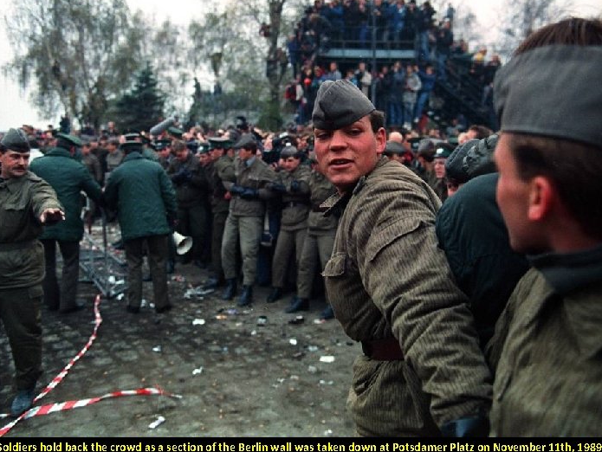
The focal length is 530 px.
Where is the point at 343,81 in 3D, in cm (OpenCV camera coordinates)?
(18, -62, 226)

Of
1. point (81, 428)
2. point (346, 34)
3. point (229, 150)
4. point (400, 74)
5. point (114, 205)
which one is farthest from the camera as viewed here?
point (346, 34)

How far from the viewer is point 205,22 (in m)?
38.3

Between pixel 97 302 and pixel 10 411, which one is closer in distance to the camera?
pixel 10 411

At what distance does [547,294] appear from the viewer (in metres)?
1.08

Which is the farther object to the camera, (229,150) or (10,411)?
(229,150)

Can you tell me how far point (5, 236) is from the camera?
14.6ft

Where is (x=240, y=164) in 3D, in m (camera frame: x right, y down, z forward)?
(-0.88, -0.90, 7.70)

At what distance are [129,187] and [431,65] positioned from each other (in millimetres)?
16033

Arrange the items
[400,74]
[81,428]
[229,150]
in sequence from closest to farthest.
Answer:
[81,428]
[229,150]
[400,74]

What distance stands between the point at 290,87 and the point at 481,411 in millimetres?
18330

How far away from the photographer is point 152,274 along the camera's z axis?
7170 millimetres

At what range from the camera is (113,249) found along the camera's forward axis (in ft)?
37.4

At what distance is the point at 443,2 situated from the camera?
33.4m

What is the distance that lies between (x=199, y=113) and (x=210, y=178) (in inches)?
1128

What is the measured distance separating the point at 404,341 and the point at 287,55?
23.5m

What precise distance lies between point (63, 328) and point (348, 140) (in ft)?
18.6

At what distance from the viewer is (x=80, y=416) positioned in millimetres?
4281

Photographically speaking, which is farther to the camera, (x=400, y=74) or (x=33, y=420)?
(x=400, y=74)

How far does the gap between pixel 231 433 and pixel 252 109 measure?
30.3m

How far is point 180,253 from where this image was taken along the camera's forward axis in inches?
312

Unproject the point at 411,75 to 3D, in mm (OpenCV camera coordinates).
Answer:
(3714, -5034, 17650)

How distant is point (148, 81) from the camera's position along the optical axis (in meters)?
32.9
